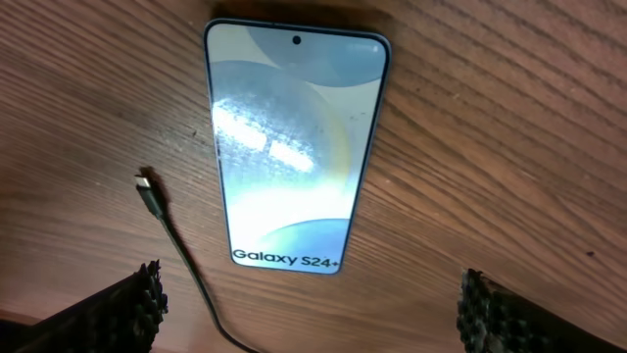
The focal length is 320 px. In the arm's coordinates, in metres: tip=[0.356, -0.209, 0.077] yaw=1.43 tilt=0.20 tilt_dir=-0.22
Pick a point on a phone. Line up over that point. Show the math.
Phone: at (297, 76)
Spot straight below the gripper: (315, 151)
Gap right in the picture: about -0.008 m
Gap up in the picture: about 0.036 m
Picture right, in the arm's axes = (cos(yaw), sin(yaw)) = (cos(1.43), sin(1.43)) = (0.140, 0.990)
Picture up, in the arm's axes = (-sin(yaw), cos(yaw)) = (-0.990, 0.140)
Move = gap right * picture right + gap up * picture up = -0.008 * (0.140, 0.990) + 0.036 * (-0.990, 0.140) = (-0.037, -0.003) m
Target = tip + move = (0.356, -0.209) + (-0.037, -0.003) = (0.319, -0.212) m
Length of the move = sqrt((-0.037)^2 + (-0.003)^2) = 0.037 m
Already lined up (within 0.02 m)? 0.037 >= 0.02, so no
